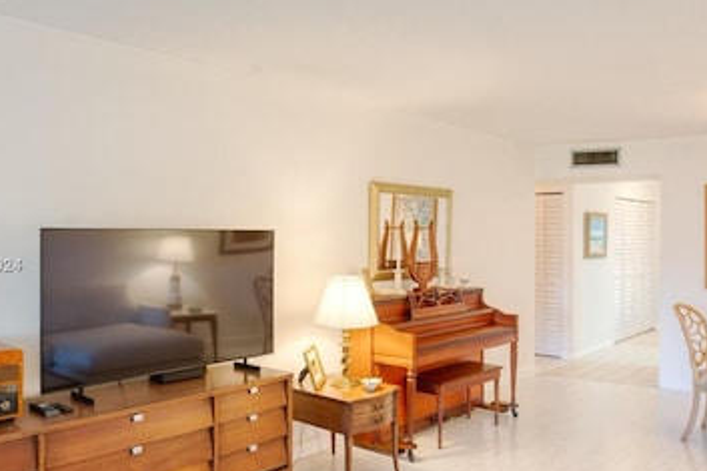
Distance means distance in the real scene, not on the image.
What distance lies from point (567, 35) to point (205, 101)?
195cm

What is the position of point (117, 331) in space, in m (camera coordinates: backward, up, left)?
(-3.01, -0.44, 1.06)

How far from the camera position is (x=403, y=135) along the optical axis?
5028 millimetres

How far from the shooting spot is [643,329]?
9.44m

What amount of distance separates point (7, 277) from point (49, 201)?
386 mm

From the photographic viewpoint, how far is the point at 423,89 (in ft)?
13.7

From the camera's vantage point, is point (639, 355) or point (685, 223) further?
point (639, 355)

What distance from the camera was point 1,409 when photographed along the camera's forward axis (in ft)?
8.30

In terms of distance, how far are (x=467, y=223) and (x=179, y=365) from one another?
3.18m

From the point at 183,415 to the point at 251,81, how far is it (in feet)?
6.49

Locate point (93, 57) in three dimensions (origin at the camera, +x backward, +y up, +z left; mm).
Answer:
(-3274, 846, 1233)

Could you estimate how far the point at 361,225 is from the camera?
4.66 meters

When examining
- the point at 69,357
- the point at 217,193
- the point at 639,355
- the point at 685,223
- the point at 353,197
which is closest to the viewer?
the point at 69,357

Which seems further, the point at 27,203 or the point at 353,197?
the point at 353,197

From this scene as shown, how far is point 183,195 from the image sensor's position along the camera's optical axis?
3.60 m

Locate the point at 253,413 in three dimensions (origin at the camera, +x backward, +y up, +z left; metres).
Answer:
(-3.24, -0.89, 0.49)

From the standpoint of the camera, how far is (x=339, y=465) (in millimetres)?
4037

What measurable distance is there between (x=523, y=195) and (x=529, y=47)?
11.3 ft

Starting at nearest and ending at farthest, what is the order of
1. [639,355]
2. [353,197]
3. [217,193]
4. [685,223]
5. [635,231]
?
[217,193]
[353,197]
[685,223]
[639,355]
[635,231]

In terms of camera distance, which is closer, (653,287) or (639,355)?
(639,355)

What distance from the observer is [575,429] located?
4.69 metres

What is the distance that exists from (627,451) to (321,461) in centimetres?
203

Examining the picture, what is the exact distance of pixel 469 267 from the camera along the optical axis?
5.71m
